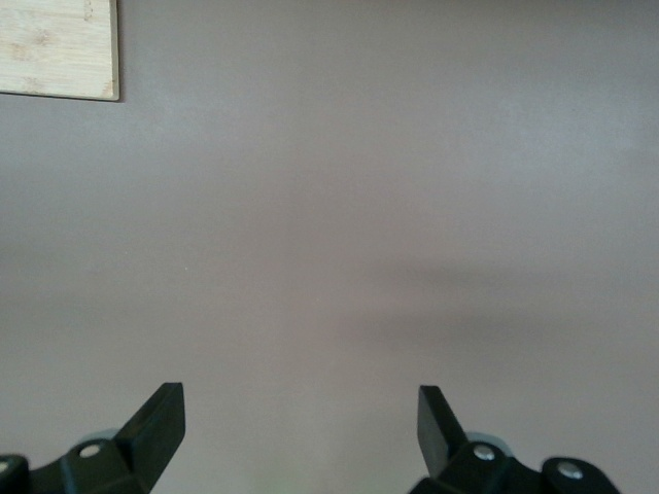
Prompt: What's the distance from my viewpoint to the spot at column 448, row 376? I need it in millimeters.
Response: 618

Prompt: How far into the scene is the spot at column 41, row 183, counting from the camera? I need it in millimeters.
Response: 530

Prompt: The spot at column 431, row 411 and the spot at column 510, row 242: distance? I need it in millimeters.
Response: 510

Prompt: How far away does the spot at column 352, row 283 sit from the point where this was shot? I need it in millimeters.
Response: 581

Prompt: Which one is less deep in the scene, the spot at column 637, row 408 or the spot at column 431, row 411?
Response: spot at column 431, row 411

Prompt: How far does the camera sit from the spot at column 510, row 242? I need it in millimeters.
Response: 581

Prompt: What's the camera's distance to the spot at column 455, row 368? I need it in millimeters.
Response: 616

